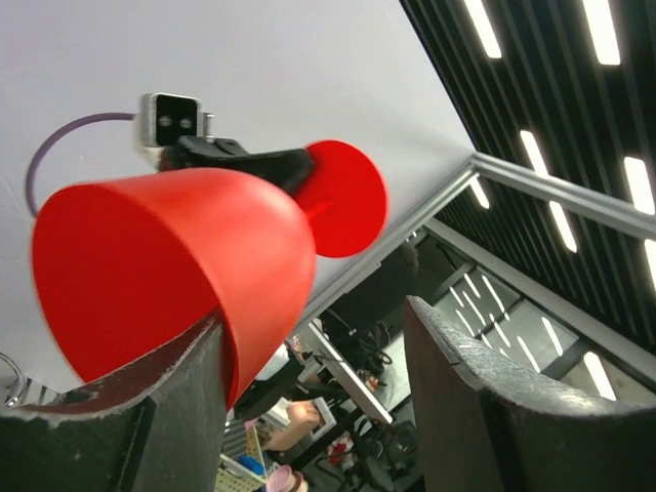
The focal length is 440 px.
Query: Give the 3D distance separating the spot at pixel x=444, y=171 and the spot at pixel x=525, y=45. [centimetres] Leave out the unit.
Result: 172.6
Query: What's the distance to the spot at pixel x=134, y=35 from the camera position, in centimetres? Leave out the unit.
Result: 63.5
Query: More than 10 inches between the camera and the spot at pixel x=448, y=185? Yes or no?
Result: Yes
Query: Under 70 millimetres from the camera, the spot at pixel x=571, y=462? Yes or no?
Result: Yes
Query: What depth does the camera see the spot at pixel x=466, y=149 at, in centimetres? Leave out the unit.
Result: 89.9
